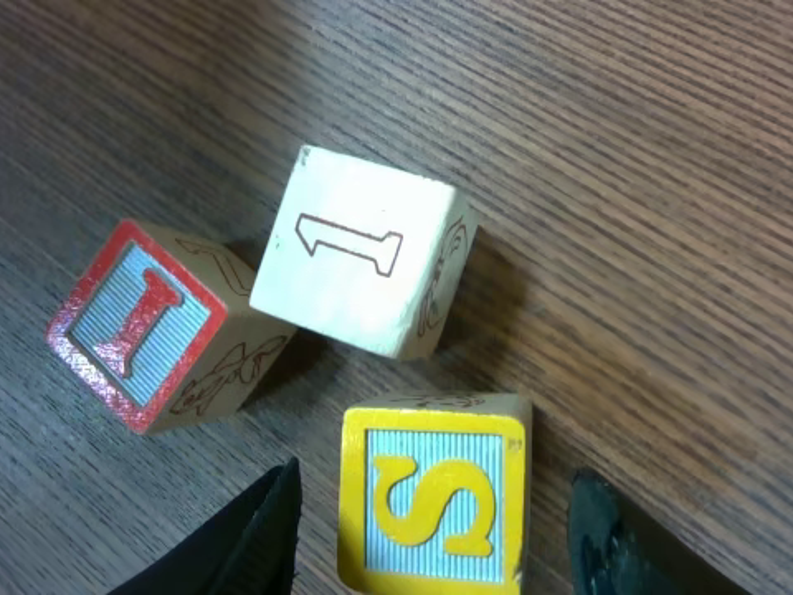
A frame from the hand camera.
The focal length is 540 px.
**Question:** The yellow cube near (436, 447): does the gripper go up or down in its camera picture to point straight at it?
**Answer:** up

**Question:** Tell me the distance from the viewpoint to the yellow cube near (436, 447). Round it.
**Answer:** 3 inches

